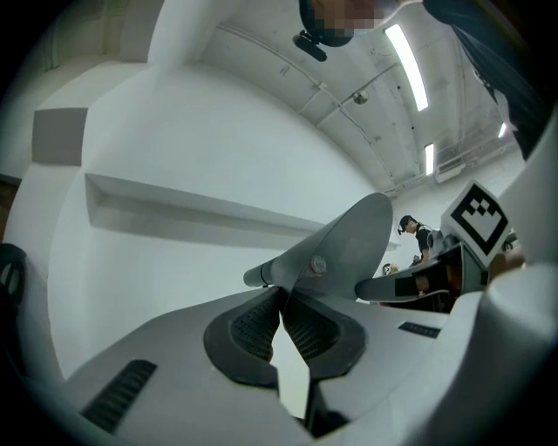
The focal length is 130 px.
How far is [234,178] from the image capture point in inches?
21.72

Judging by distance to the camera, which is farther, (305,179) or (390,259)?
(390,259)

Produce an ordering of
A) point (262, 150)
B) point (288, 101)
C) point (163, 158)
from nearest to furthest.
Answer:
point (163, 158) → point (262, 150) → point (288, 101)

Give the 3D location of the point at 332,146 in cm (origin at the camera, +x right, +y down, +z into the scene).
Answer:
(78.7, -113.5, 172.3)

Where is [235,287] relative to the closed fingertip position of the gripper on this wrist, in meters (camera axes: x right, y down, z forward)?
(-0.206, 0.242, 0.434)

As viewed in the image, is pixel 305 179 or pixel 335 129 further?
pixel 335 129

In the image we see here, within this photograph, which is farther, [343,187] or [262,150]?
[343,187]

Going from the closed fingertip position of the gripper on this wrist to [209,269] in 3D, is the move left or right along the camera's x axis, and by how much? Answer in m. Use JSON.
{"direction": "left", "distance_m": 0.309}

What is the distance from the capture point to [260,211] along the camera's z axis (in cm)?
61.2

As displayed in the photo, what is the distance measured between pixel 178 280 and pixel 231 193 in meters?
0.417

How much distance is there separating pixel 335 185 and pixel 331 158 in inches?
19.50

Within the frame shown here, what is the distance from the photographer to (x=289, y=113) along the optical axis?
127.0 cm

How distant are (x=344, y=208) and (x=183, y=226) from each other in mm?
1220

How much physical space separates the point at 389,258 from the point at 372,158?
2030mm

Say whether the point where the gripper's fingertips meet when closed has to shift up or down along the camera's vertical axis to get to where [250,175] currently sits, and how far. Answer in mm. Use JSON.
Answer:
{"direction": "up", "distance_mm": 285}

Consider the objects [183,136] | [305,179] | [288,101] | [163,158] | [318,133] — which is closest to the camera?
[163,158]

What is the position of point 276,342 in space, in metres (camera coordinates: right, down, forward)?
(-0.014, 0.605, 0.526)

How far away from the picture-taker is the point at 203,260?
20.07 inches

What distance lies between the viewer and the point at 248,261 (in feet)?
2.047

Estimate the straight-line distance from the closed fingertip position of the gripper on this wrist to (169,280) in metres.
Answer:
0.553

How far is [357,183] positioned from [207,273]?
217.5 cm

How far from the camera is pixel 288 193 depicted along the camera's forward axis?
730 mm

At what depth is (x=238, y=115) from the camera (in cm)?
73.4

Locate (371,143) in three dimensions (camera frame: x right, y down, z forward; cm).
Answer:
(160.3, -138.8, 180.8)

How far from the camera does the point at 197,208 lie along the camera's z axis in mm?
540

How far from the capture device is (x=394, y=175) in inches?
104.37

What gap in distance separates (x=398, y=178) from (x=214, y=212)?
4240 mm
